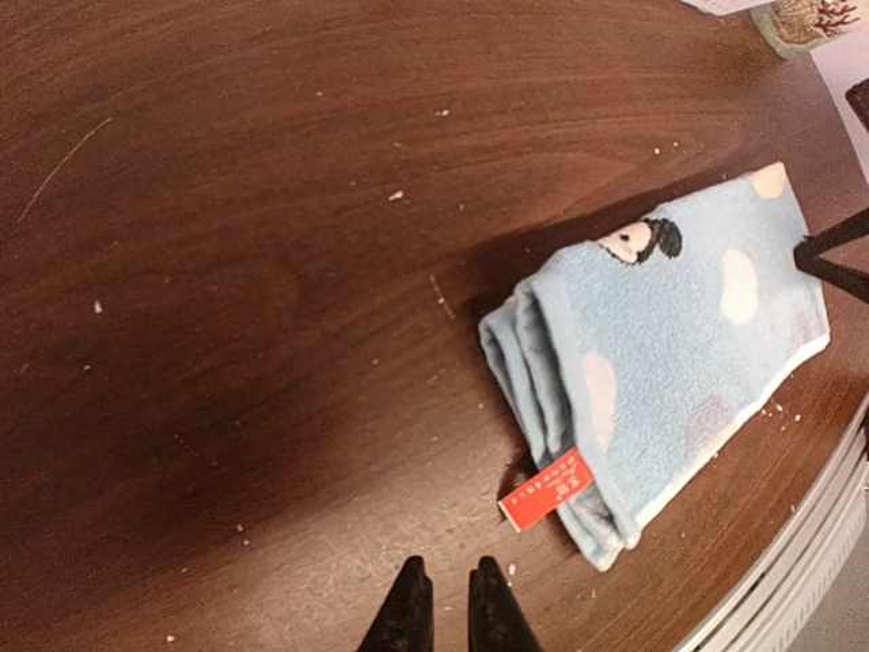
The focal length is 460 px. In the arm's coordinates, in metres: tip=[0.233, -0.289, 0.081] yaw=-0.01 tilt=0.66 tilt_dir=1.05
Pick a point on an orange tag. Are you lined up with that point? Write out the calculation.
Orange tag: pixel (565, 478)
Spot straight below the gripper: (381, 507)
Offset right in the picture ≈ 0.069 m
Offset up in the picture ≈ 0.009 m
Picture right, in the arm's axes = (cos(yaw), sin(yaw)) = (cos(-0.01), sin(-0.01)) = (1.000, -0.010)
Picture up, in the arm's axes = (-sin(yaw), cos(yaw)) = (0.010, 1.000)
Move = offset right × picture right + offset up × picture up = 0.069 × (1.000, -0.010) + 0.009 × (0.010, 1.000) = (0.069, 0.008) m
Target = tip + move = (0.233, -0.289) + (0.069, 0.008) = (0.302, -0.281) m
Length of the move = √(0.069² + 0.008²) = 0.069 m
Lined up (within 0.02 m)? 0.069 ≥ 0.02, so no
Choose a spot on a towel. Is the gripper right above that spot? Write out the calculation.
Towel: pixel (659, 332)
Spot straight below the gripper: (381, 507)
Offset right in the picture ≈ 0.117 m
Offset up in the picture ≈ 0.069 m
Picture right, in the arm's axes = (cos(yaw), sin(yaw)) = (cos(-0.01), sin(-0.01)) = (1.000, -0.010)
Picture up, in the arm's axes = (-sin(yaw), cos(yaw)) = (0.010, 1.000)
Move = offset right × picture right + offset up × picture up = 0.117 × (1.000, -0.010) + 0.069 × (0.010, 1.000) = (0.118, 0.068) m
Target = tip + move = (0.233, -0.289) + (0.118, 0.068) = (0.351, -0.221) m
Length of the move = √(0.118² + 0.068²) = 0.136 m
Lined up (within 0.02 m)? 0.136 ≥ 0.02, so no
